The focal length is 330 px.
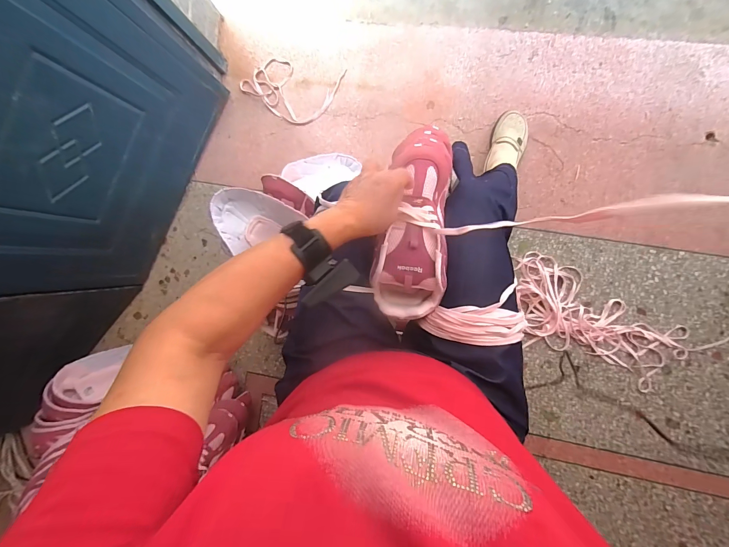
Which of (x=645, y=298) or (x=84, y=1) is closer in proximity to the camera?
(x=84, y=1)

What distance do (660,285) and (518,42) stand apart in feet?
2.48

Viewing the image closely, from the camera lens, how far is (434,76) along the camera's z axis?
3.088 feet

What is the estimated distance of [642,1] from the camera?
0.94 metres

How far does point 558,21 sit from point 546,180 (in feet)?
1.55

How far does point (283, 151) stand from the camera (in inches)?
39.51

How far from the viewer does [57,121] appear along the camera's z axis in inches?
25.53

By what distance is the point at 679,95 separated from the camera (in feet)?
2.91

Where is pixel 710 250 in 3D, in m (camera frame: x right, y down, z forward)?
(0.930, -0.062, 0.899)

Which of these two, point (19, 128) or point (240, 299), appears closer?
point (240, 299)

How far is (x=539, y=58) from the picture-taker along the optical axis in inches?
36.16

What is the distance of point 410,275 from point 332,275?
0.13 meters

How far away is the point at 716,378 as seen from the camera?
2.846 ft

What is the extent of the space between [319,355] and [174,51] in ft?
2.73

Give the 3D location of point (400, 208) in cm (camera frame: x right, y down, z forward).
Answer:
(4.9, -8.9, 45.5)

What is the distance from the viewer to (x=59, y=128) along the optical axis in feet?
2.15

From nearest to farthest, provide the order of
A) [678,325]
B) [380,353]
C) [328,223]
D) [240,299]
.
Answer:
1. [240,299]
2. [328,223]
3. [380,353]
4. [678,325]

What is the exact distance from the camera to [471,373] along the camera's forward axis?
457mm

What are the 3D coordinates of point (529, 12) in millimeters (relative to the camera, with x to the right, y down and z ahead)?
(470, -742, 949)

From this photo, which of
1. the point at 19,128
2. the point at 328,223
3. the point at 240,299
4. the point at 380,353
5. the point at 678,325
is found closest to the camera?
the point at 240,299

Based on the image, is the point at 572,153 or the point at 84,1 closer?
the point at 84,1

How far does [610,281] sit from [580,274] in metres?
0.07

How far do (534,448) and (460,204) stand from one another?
0.78 meters
